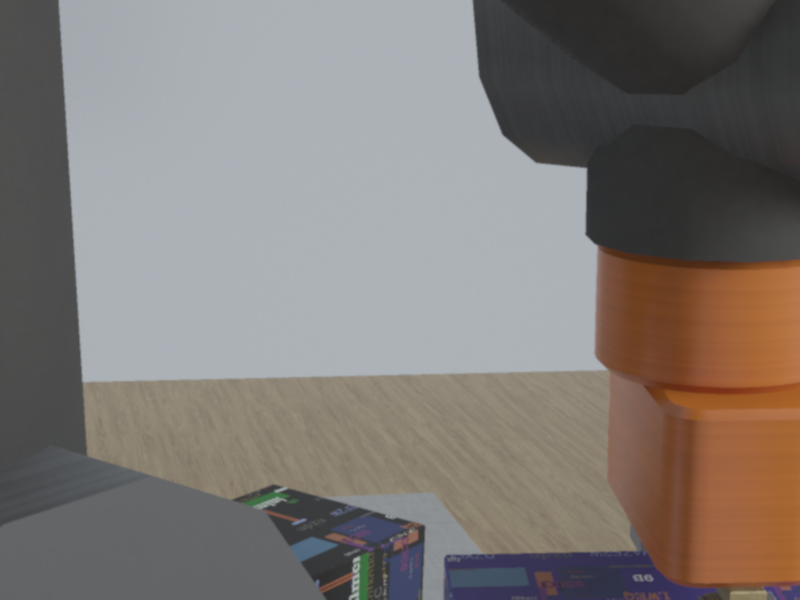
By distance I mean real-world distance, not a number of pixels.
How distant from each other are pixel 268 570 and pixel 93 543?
35 mm

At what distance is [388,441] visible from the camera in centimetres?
439.3

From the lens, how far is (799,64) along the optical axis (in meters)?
0.38

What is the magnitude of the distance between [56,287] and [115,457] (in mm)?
4035

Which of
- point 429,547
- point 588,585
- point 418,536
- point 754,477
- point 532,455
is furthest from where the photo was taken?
point 532,455

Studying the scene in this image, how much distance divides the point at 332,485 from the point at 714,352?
358.0cm

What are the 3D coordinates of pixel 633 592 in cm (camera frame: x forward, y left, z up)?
(47.6, -7.5, -9.4)

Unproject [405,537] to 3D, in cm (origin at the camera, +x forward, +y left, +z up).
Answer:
(68.7, -0.3, -11.1)

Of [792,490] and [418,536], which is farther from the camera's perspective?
[418,536]

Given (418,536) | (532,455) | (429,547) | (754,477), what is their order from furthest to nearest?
(532,455) > (429,547) > (418,536) > (754,477)

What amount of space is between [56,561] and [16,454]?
0.02 metres

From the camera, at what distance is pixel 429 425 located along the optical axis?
4582 millimetres

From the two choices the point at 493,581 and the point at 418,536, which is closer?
the point at 493,581

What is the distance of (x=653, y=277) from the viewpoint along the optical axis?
429mm

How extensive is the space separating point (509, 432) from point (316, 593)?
4.35m

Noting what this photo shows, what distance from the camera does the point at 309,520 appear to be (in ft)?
2.30

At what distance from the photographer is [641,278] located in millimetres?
432

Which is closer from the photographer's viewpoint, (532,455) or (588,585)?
(588,585)

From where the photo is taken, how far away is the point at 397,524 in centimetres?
69.9

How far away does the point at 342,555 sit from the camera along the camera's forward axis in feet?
2.15

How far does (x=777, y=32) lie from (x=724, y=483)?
12.7 cm

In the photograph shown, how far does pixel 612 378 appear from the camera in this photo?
498mm

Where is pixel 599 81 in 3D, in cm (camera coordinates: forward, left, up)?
(41.5, -5.6, 6.2)
